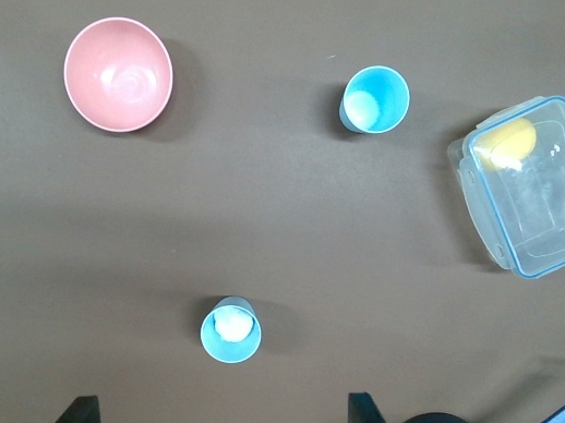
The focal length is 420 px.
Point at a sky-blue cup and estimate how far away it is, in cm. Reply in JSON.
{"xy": [375, 101], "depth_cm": 55.4}
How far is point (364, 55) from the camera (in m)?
0.550
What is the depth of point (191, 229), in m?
0.591
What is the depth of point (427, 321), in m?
0.606
